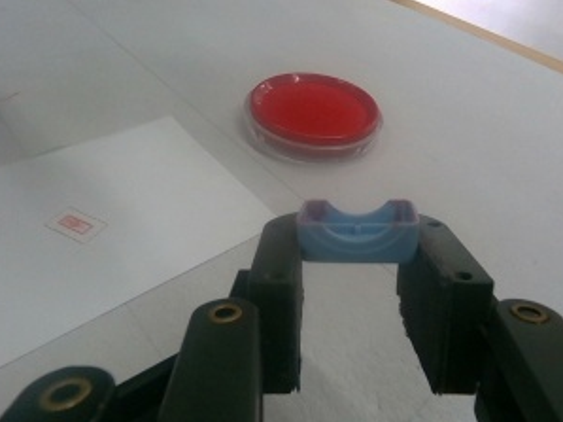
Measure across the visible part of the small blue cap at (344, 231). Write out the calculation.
Real size: about 2.3 cm
Opposite edges: (297, 231), (418, 231)
Size in pixels = 418 - 297 = 121 px
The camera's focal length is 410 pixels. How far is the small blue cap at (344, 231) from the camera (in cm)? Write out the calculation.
Distance = focal length * real size / size in pixels = 410 * 2.3 / 121 = 7.8 cm
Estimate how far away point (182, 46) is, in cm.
30.5
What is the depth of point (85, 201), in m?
0.183
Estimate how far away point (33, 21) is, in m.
0.304
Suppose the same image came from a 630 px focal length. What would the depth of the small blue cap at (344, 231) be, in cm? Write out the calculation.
Distance = focal length * real size / size in pixels = 630 * 2.3 / 121 = 12.0 cm
